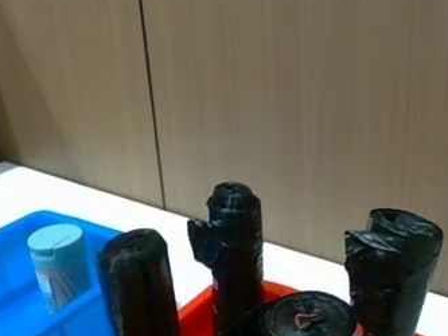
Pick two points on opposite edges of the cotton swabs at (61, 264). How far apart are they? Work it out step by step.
True span ≈ 4.7 cm
Opposite edges: (36, 272), (88, 257)
Span in the image = sqrt((88 - 36)^2 + (272 - 257)^2) = 54 px
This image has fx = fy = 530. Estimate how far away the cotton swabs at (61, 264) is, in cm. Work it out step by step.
Distance = focal length * true span / span in the image = 530 * 4.7 / 54 = 46.1 cm
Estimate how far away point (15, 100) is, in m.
0.85
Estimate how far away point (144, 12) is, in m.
0.62
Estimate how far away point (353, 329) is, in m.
0.24
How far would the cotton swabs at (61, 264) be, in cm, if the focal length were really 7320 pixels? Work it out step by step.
Distance = focal length * true span / span in the image = 7320 * 4.7 / 54 = 637.1 cm
